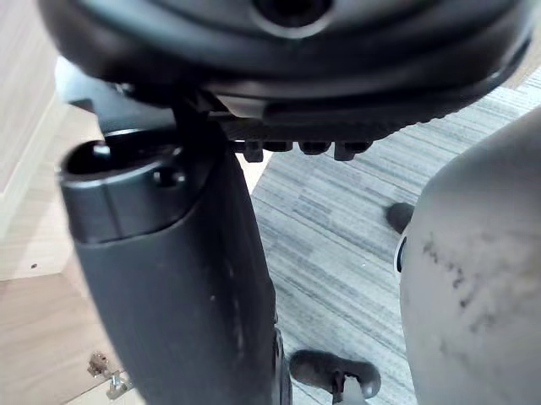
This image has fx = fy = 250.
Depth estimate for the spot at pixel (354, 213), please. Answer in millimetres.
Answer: I'd estimate 595 mm.
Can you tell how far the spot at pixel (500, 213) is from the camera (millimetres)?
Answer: Looks like 80 mm.
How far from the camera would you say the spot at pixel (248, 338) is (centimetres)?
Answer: Somewhere near 6.5 cm.
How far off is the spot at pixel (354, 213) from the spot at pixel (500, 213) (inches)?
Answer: Around 20.8 in.
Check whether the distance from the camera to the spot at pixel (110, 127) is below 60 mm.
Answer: yes
